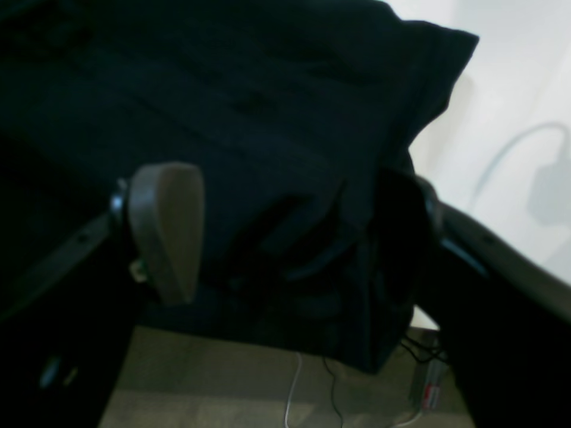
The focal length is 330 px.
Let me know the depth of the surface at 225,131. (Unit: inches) Approx. 6.2 in.
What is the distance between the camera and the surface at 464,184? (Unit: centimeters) Approx. 22.5 cm.
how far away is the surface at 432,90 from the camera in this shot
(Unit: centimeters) Approx. 19.3 cm.
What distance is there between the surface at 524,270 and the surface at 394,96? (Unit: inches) Approx. 5.7 in.
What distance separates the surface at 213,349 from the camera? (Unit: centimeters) Approx. 95.7 cm.
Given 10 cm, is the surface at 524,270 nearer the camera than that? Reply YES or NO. YES.
